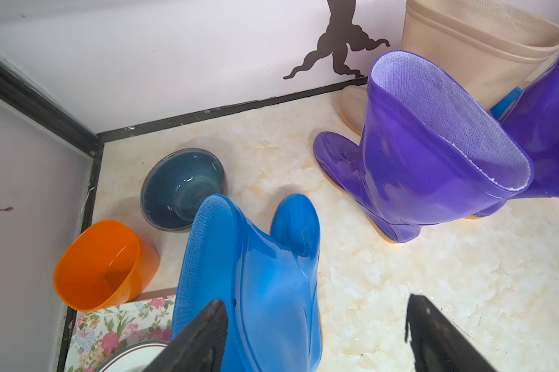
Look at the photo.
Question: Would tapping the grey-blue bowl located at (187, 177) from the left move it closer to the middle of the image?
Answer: yes

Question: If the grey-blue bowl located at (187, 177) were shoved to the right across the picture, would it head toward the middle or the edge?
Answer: the middle

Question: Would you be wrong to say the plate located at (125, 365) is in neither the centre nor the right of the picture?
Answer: no

